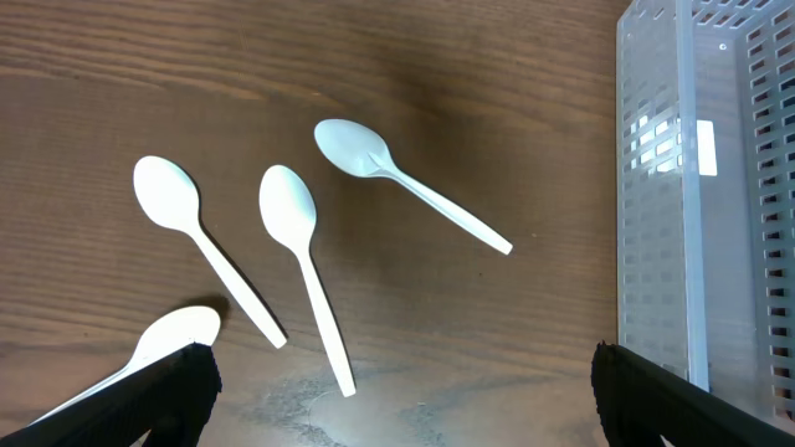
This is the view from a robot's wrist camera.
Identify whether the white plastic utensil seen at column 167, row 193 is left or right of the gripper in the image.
left
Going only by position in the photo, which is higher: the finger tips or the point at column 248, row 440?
the finger tips
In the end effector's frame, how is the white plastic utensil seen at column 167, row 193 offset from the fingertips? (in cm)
16.5 centimetres to the left, 3.3 centimetres down, 19.4 centimetres forward
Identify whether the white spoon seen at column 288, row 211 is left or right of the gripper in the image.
left
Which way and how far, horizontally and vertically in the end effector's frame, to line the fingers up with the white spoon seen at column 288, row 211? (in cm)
7.8 centimetres to the left, 4.5 centimetres down
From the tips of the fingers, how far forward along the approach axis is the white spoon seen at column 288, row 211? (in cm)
roughly 18.9 centimetres
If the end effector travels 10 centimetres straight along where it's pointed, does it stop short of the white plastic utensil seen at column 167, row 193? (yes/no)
yes
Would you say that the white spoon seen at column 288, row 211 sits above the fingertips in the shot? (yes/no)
yes
